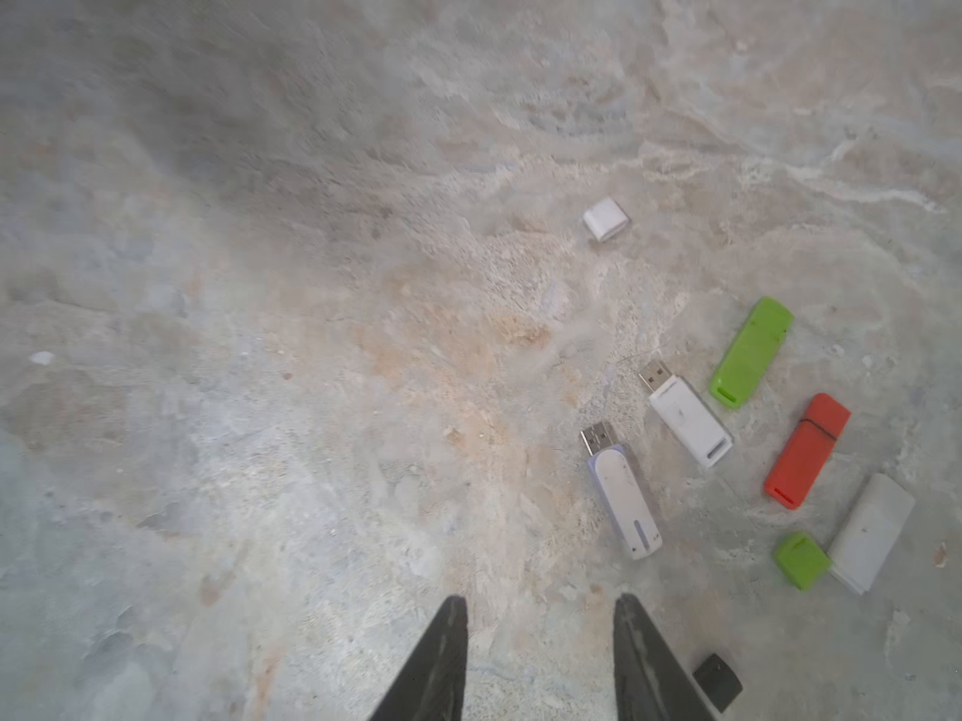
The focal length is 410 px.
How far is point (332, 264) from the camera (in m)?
0.218
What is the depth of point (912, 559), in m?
0.198
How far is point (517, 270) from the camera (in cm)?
22.2
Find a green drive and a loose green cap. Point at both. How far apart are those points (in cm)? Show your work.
Green drive: at (751, 349), depth ≈ 20.8 cm
Loose green cap: at (801, 560), depth ≈ 19.0 cm
Difference across the image ≈ 9.4 cm
Depth difference = 20.8 - 19.0 = 1.8 cm
Straight-line distance = √(difference across the image² + depth difference²) = √(9.4² + 1.8²) = 9.6 cm
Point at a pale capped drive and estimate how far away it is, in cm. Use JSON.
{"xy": [870, 530], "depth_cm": 19.9}
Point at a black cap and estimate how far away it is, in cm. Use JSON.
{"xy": [716, 682], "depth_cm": 18.1}
